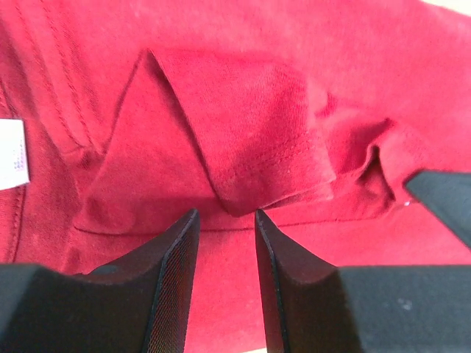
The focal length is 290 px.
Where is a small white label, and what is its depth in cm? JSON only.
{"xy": [13, 162], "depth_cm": 11.0}
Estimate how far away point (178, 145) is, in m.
0.137
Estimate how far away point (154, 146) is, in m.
0.131
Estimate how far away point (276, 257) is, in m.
0.085
